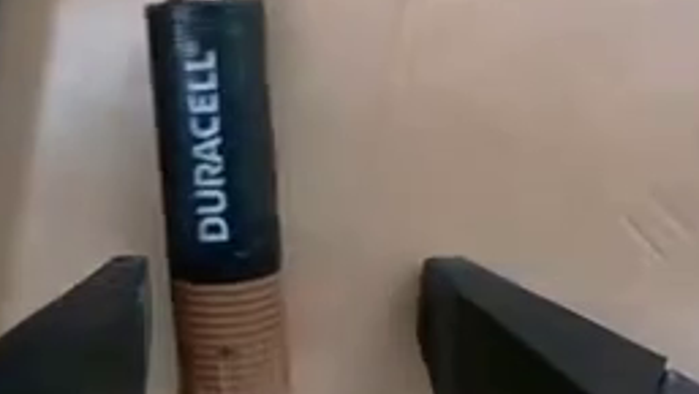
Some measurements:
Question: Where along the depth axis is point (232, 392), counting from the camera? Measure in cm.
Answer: 10.8

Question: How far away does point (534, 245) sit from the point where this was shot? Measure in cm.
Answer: 11.0

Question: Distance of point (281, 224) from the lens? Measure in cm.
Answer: 11.2

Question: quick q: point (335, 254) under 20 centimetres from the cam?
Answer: yes

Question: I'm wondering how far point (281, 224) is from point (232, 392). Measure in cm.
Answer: 2.2

